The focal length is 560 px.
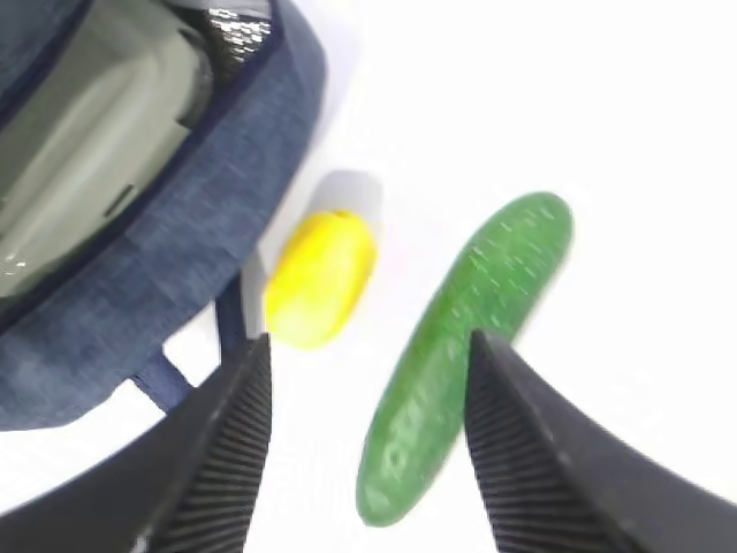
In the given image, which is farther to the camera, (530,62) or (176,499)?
(530,62)

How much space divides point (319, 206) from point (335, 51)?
83mm

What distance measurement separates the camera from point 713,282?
0.217 m

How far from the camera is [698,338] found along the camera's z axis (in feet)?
0.716

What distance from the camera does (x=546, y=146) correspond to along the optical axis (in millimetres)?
243

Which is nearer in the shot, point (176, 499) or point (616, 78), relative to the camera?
point (176, 499)

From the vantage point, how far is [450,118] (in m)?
0.265

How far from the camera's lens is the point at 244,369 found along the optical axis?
100mm

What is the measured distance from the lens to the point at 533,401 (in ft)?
0.294

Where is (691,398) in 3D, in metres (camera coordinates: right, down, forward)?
(0.123, 0.055, 0.219)

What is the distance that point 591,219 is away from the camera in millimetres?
235

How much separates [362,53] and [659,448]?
22.6 centimetres

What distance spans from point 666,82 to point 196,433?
0.226 m

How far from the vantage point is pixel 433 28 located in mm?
275

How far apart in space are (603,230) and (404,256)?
88mm

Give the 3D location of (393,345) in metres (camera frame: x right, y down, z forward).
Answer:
(0.011, 0.043, 0.273)
